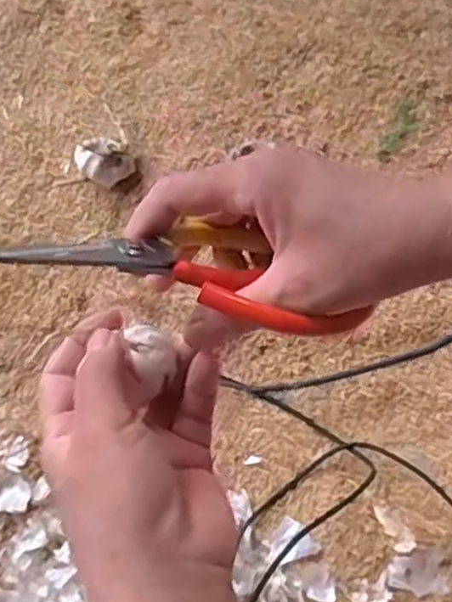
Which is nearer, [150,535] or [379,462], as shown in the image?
[150,535]

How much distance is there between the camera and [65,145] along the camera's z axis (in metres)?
0.836

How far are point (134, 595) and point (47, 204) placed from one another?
63.8 centimetres

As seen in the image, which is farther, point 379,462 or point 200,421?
point 379,462

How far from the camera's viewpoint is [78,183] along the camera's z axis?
819 mm

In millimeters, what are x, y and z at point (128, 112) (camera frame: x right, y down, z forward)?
(-120, -235, 840)

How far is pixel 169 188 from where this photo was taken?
0.963ft

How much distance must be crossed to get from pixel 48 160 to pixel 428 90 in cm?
47.1

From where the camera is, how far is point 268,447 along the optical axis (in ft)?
2.290

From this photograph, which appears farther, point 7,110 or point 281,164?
point 7,110

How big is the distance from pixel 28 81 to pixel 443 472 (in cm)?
68.6

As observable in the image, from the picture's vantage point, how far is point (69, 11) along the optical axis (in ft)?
2.936

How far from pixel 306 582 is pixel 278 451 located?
12.3cm

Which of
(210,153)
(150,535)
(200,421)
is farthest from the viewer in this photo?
(210,153)

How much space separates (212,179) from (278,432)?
464mm

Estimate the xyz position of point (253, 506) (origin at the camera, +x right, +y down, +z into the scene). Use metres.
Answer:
(0.027, 0.195, 0.666)

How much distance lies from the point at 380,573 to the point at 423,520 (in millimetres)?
67

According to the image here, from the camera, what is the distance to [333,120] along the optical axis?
805mm

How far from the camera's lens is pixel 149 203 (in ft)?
0.978

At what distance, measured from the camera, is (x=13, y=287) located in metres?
0.790

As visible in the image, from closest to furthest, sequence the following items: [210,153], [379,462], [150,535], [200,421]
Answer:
1. [150,535]
2. [200,421]
3. [379,462]
4. [210,153]

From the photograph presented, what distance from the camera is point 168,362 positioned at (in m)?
0.330

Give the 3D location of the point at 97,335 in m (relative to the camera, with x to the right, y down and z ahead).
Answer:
(-0.059, 0.016, 0.320)
